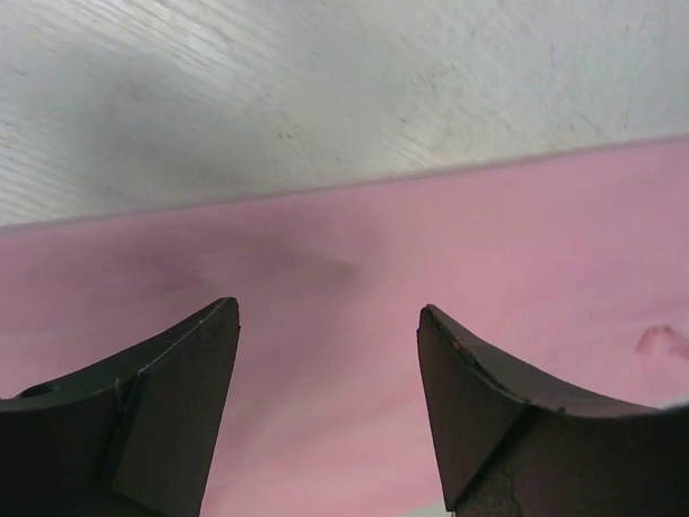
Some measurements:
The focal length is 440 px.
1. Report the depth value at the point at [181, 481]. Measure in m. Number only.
0.099
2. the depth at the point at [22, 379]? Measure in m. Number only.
0.151
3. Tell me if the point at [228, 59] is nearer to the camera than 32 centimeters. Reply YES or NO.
YES.
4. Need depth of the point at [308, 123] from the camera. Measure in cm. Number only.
16.1
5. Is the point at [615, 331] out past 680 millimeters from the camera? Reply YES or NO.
NO.
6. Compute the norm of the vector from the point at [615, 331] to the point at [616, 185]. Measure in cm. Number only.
11.1
